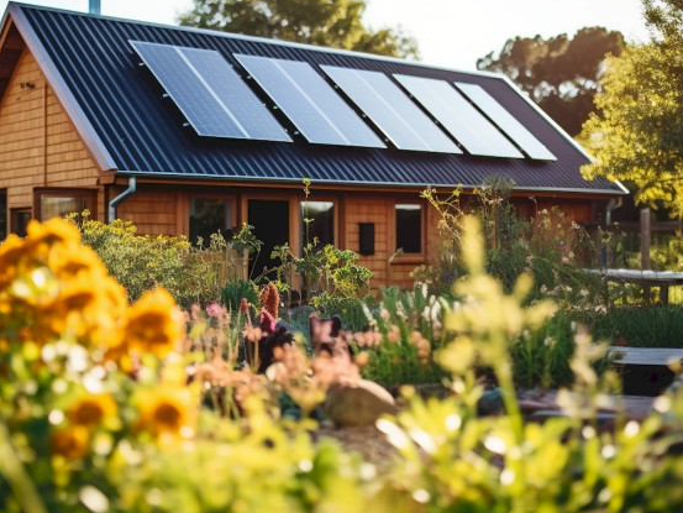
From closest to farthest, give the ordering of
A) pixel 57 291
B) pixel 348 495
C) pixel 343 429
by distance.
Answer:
1. pixel 348 495
2. pixel 57 291
3. pixel 343 429

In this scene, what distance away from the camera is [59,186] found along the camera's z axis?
1643 cm

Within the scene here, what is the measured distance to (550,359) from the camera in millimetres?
6124

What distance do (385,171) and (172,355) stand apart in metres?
14.0

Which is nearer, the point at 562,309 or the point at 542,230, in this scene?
the point at 562,309

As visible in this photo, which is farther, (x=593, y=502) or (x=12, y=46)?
(x=12, y=46)

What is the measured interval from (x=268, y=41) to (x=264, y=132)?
14.8 feet

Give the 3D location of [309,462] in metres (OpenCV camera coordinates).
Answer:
(-0.09, 0.60, 2.89)

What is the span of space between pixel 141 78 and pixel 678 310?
1018cm

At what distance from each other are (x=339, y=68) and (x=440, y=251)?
10099mm

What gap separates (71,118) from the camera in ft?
49.2

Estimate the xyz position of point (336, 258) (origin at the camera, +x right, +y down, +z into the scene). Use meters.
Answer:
(-0.06, 0.03, 11.83)

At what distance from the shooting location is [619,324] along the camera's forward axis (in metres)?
9.24

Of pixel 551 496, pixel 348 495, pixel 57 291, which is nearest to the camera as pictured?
pixel 348 495

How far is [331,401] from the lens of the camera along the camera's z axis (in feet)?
16.8

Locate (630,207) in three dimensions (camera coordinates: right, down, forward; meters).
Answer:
(10.76, -1.84, 37.35)

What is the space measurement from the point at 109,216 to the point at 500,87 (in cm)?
1305

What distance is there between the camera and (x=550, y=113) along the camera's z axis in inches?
1891

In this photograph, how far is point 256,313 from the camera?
383 inches

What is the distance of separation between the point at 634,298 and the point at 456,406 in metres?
10.00

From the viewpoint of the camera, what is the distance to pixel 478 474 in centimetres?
289

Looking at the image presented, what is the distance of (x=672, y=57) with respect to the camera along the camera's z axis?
630 inches
